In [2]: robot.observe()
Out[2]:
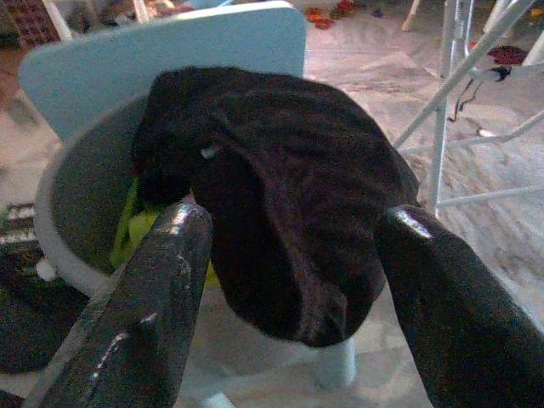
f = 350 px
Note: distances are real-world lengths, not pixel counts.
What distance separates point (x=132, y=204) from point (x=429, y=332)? Roughly 36.4 cm
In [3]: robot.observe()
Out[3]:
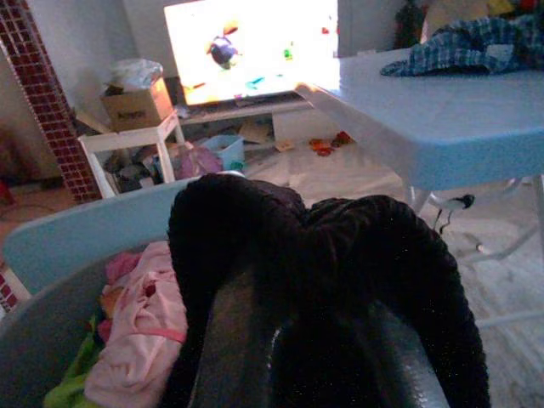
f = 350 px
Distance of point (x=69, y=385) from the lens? Roughly 36.7 cm
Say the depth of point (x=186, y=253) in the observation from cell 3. Roughly 9.3 cm
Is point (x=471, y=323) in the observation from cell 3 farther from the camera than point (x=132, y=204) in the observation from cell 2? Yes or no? No
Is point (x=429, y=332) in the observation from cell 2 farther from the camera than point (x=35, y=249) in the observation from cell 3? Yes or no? No
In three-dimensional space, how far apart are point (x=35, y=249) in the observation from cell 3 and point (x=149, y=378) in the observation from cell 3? Roughly 34.2 cm
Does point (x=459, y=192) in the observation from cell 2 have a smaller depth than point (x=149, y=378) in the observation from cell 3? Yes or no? No
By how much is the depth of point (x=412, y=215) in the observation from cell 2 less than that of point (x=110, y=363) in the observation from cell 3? 24.1 cm
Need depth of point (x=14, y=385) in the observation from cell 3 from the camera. Roughly 38.7 cm
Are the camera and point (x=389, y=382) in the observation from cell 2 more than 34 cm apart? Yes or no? Yes
